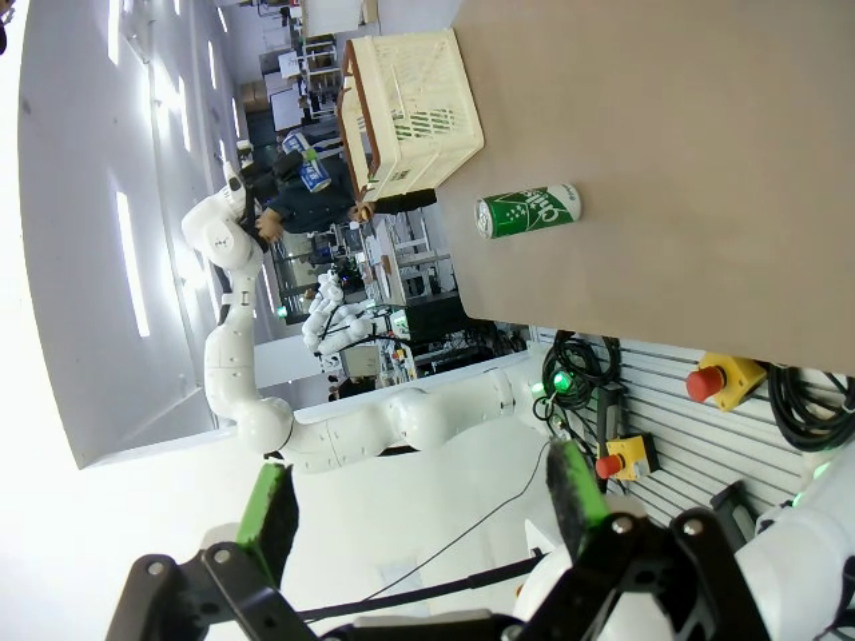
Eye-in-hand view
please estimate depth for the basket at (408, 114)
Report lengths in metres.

0.784 m from the camera.

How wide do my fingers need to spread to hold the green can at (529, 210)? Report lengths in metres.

Somewhere near 0.051 m.

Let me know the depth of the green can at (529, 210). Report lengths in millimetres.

The camera is 579 mm from the green can at (529, 210).

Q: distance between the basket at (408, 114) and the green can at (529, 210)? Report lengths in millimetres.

Approximately 347 mm.

